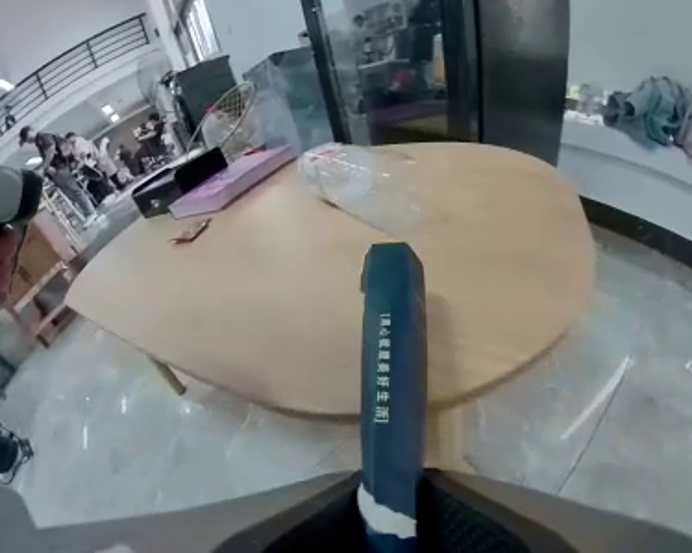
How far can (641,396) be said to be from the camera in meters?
0.378

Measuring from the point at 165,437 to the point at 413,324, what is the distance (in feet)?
3.047

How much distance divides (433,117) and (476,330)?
1.703 ft

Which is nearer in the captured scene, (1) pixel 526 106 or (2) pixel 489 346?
(2) pixel 489 346

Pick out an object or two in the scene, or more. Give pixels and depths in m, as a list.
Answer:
- packet [391,357]: 0.106 m

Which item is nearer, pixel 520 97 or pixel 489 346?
pixel 489 346

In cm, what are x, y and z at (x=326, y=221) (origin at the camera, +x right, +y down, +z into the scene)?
(-2.2, -6.3, 32.3)

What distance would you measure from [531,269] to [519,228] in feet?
0.196

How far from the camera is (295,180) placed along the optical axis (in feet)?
1.635

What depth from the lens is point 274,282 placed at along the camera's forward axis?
0.254 meters

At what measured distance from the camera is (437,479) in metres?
0.080

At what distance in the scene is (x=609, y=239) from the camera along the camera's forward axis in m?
0.816

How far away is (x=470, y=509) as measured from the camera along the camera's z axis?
0.194 feet

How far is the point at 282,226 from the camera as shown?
1.145 feet

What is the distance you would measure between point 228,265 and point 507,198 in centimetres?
30.8

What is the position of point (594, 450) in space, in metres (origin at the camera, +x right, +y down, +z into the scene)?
(0.485, 0.326, 0.345)

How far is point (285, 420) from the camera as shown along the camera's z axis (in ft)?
2.084

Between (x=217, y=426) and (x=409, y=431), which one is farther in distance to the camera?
(x=217, y=426)
